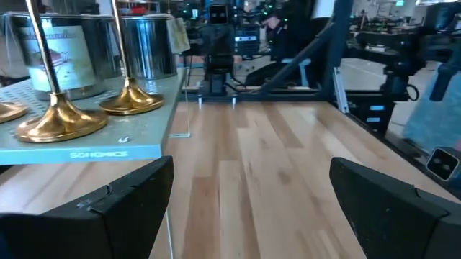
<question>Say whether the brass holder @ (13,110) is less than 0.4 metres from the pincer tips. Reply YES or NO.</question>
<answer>YES</answer>
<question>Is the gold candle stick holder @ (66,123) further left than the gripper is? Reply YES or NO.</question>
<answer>YES</answer>
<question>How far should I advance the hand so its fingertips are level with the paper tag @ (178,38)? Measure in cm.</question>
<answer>It's 31.3 centimetres.</answer>
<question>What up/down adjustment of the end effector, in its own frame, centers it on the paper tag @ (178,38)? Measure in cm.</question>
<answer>It's 6.9 centimetres up in the gripper's frame.</answer>
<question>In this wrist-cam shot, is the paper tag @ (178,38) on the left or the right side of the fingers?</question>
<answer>Should be left.</answer>
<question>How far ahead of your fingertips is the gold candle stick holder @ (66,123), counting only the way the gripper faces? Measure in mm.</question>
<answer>Looks like 80 millimetres.</answer>
